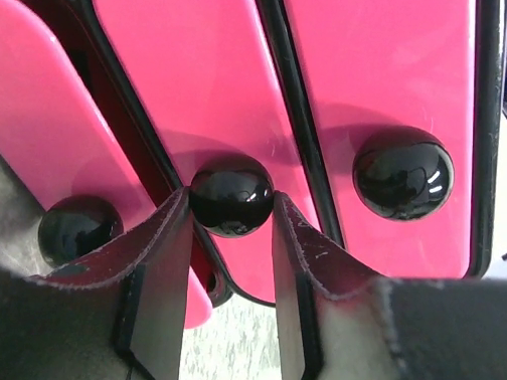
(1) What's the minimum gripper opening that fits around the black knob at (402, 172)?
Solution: 1.2 inches.
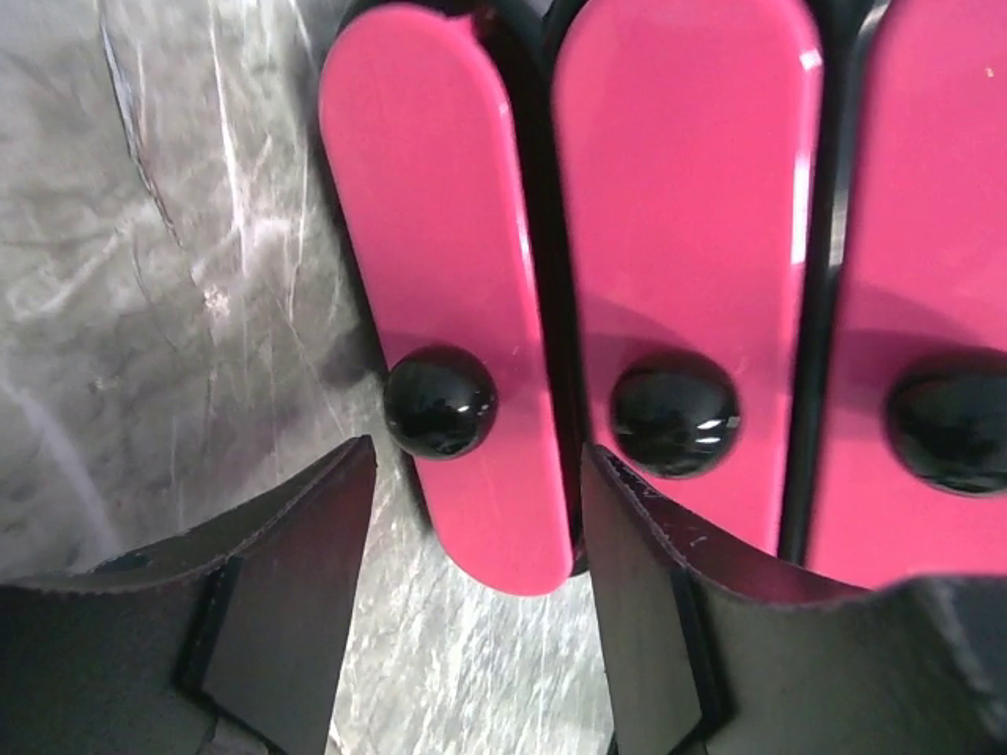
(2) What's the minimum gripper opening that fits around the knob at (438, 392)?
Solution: 1.1 inches.
